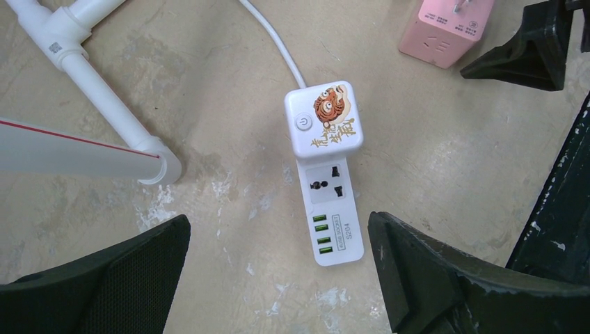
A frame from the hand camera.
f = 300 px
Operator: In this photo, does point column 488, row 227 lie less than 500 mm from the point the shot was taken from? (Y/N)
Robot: Y
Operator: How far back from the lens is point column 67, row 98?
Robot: About 336 mm
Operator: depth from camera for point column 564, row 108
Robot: About 318 mm
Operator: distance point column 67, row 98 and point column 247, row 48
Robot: About 213 mm
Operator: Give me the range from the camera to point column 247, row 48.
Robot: About 332 mm
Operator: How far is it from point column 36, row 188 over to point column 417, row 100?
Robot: About 435 mm
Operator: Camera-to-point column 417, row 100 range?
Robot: About 324 mm
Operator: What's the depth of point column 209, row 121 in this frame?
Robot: About 329 mm
